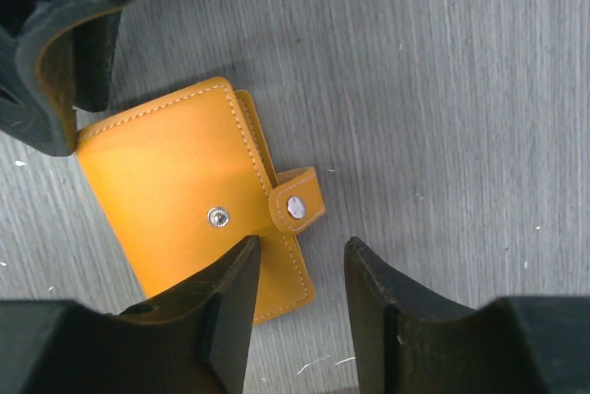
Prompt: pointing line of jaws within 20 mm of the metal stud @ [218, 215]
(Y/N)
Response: N

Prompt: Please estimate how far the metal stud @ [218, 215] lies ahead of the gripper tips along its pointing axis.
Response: 7 mm.

